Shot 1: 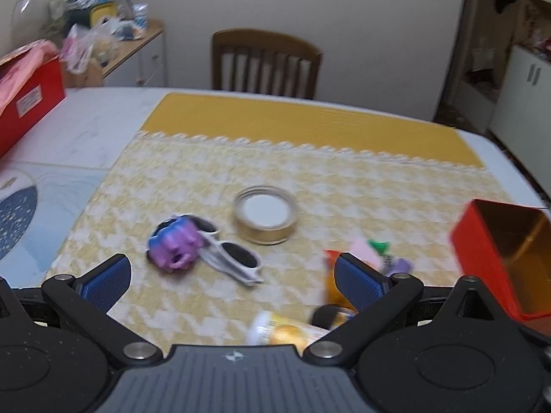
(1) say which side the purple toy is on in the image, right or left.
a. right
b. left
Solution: b
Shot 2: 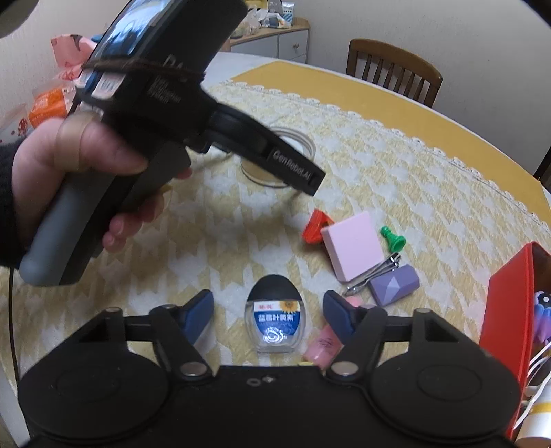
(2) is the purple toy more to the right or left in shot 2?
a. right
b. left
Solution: a
